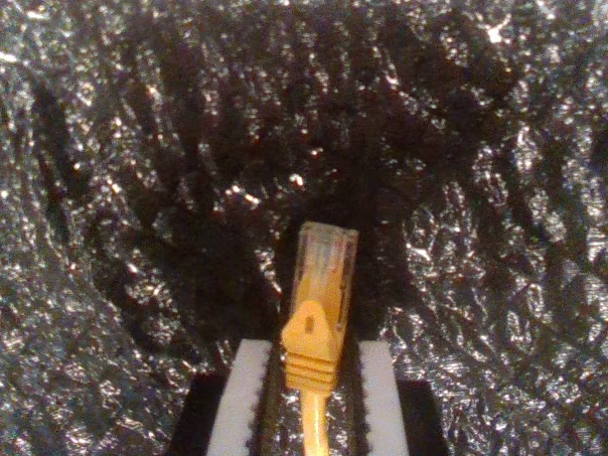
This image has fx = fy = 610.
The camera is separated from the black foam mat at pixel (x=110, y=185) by 12.3 cm.
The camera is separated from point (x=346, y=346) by 13.6 cm.
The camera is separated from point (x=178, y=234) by 12.9 cm.
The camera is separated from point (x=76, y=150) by 11.9 cm.
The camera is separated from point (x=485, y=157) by 12.6 cm.
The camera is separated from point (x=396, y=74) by 11.7 cm.
